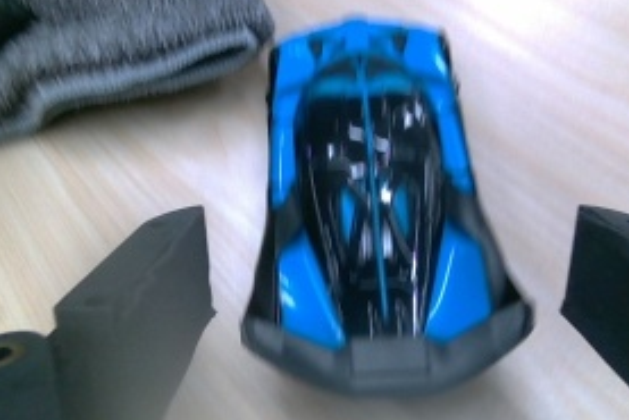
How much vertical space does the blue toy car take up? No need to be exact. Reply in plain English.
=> I'd say 3 centimeters.
